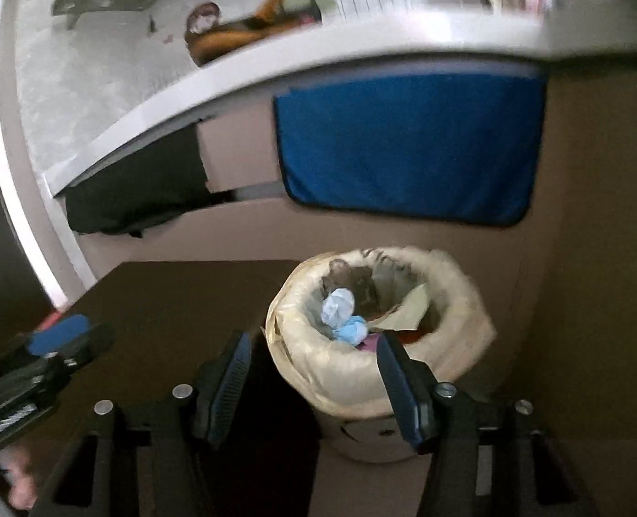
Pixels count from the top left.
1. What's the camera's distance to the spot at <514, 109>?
roughly 0.249 metres
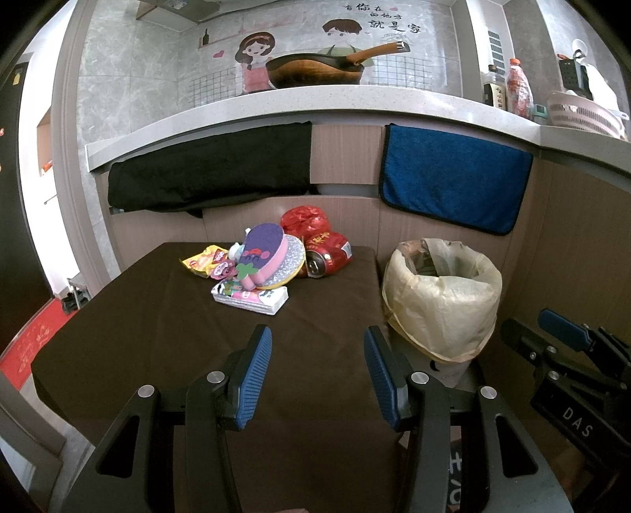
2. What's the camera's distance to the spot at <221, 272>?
roughly 0.418 metres
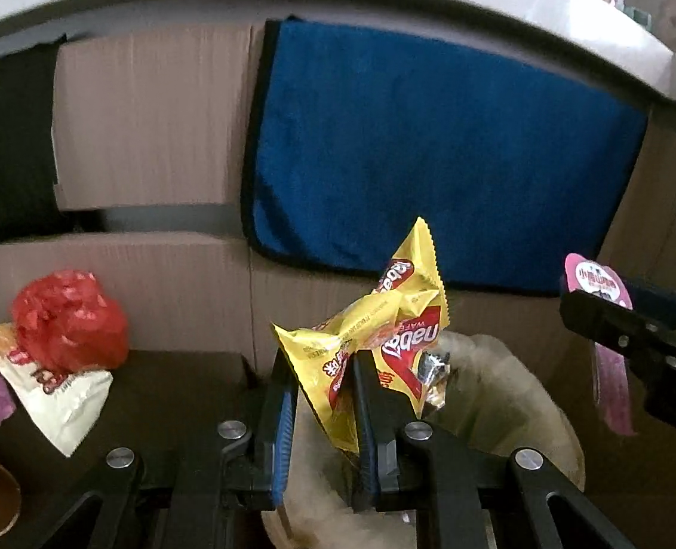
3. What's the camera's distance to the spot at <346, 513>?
roughly 0.181 metres
